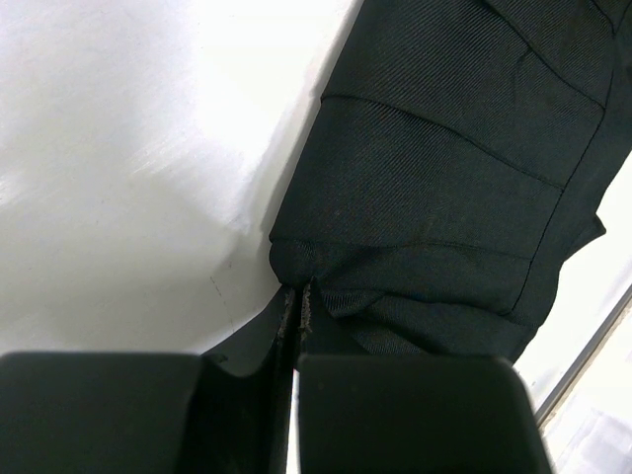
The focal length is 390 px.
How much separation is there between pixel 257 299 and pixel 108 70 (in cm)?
8.6

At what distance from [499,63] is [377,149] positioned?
8.1 cm

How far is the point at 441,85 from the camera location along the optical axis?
15.7cm

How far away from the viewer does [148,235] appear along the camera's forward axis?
0.380 ft

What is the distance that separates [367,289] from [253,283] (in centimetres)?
5.5

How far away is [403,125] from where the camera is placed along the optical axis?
5.97 inches

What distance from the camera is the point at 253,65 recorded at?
118 mm

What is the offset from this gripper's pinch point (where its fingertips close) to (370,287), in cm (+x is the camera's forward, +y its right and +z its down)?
(2.0, 3.0, 0.4)

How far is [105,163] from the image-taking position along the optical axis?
104 mm

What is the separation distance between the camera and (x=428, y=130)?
161 mm

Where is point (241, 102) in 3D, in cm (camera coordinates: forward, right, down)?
(12.0, -2.3, -4.3)

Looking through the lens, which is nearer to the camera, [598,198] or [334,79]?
[334,79]

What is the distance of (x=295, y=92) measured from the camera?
12.9cm

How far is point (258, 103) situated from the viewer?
12.3 cm

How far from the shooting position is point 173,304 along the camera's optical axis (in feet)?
0.42

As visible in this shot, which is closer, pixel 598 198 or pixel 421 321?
pixel 421 321

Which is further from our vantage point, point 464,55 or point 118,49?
point 464,55

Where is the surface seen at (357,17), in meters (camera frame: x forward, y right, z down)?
(0.134, 0.015, -0.078)

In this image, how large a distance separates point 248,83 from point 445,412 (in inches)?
4.42

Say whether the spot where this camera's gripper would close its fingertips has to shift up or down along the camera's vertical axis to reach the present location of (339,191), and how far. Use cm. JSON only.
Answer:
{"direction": "up", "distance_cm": 3.5}

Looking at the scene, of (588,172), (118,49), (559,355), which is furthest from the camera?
(559,355)

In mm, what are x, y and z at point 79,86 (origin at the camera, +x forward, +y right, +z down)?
(96, -59, -39)

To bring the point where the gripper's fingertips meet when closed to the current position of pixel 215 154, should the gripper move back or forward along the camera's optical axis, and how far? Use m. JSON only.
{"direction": "back", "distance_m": 0.030}

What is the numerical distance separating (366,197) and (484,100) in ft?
0.26

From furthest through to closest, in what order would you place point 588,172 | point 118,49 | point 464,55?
point 588,172, point 464,55, point 118,49

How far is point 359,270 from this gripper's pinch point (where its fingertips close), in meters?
0.03

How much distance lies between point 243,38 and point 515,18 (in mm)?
129
